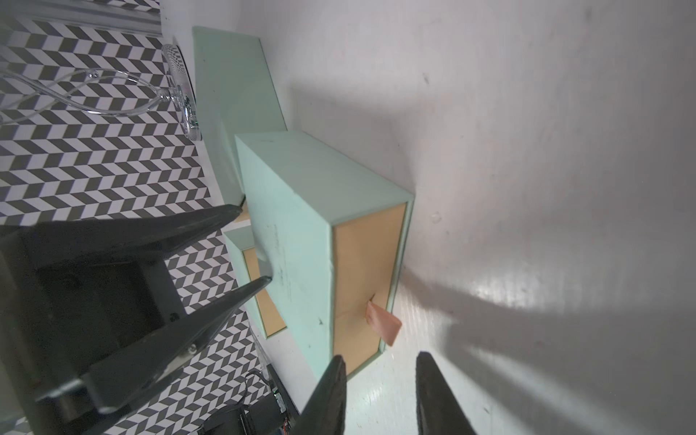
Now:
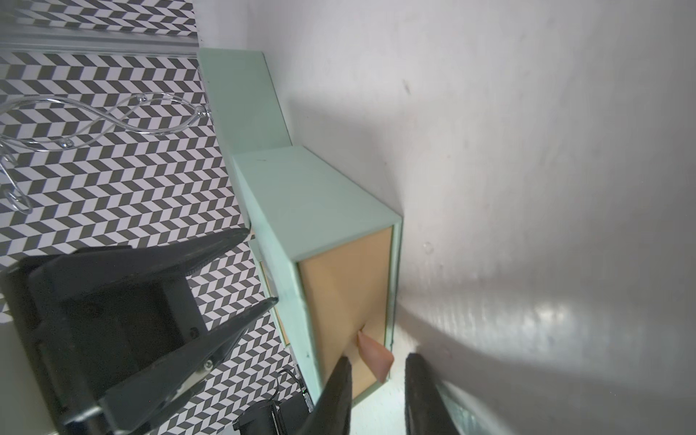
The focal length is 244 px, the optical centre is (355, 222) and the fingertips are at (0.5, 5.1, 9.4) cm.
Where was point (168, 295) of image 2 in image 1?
[147, 277]
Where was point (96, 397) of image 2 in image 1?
[78, 370]
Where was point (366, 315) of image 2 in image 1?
[376, 286]
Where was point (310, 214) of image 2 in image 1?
[329, 190]
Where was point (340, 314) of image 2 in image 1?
[356, 282]
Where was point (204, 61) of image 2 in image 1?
[197, 40]
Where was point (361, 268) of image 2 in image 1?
[375, 237]
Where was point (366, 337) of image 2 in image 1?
[375, 306]
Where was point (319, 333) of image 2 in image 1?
[338, 296]
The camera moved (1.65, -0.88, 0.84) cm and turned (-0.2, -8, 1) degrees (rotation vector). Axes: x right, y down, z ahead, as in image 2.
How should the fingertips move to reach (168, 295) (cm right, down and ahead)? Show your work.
In image 1: (147, 277)
Lens distortion: small
Without the rotation = (147, 277) rotated by (0.2, 8, -1) degrees = (201, 274)
Disparity in x = 201 − 168 = 33 px
Pixels from centre = 201 − 355 = -154 px
Depth = (focal length × move right − pixels from centre × move ahead) ÷ disparity = (244 × 1.65 − (-154) × 0.84) ÷ 33 = (402.6 − (-129.36)) ÷ 33 = 531.96 ÷ 33 = 16.1 cm
Right of the camera ≈ -12.4 cm
Down from the camera ≈ 4.5 cm
From the fingertips = (right, down, depth) − fingertips = (-12.4, 4.5, 16.1) − (0.5, 5.1, 9.4) = (-12.9, -0.6, 6.7) cm
Would closing now pinch that exact spot? no
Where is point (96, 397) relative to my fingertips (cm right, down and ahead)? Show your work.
In image 1: (78, 370)
Lens distortion: small
Without the rotation = (78, 370) rotated by (0.2, 8, -1) degrees = (148, 354)
Disparity in x = 148 − 96 = 52 px
Pixels from centre = 148 − 355 = -207 px
Depth = (focal length × move right − pixels from centre × move ahead) ÷ disparity = (244 × 1.65 − (-207) × 0.84) ÷ 52 = (402.6 − (-173.88)) ÷ 52 = 576.48 ÷ 52 = 11.1 cm
Right of the camera ≈ -11.9 cm
Down from the camera ≈ 7.4 cm
From the fingertips = (right, down, depth) − fingertips = (-11.9, 7.4, 11.1) − (0.5, 5.1, 9.4) = (-12.4, 2.3, 1.7) cm
Would closing now pinch that exact spot? no
